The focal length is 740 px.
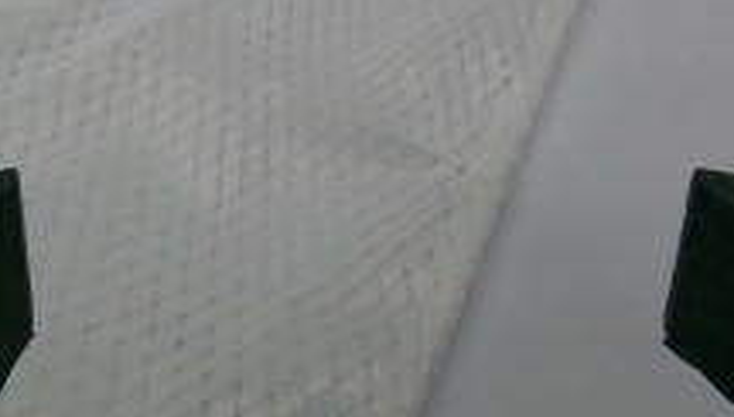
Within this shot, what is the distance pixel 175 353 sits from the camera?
0.15 meters

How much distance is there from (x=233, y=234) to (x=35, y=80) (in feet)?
0.25

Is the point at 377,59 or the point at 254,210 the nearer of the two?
the point at 254,210

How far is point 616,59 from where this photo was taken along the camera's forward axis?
229 mm

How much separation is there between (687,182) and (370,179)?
0.08 m

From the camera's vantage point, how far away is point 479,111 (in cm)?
20.6

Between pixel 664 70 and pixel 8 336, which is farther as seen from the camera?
pixel 664 70

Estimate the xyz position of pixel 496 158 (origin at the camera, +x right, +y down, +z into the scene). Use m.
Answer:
(0.033, -0.013, 0.196)

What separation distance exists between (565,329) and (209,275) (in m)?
0.08

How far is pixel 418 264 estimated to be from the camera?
17.3 cm

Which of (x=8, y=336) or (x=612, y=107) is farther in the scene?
(x=612, y=107)

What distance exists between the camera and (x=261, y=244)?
172 mm

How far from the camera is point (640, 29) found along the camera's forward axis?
239 mm

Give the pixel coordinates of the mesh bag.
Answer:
(124, 87)

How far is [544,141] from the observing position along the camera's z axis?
20.5cm

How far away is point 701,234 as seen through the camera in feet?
0.32

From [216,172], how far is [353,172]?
0.113ft

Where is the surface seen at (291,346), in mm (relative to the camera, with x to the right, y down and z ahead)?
(-16, 29, 157)
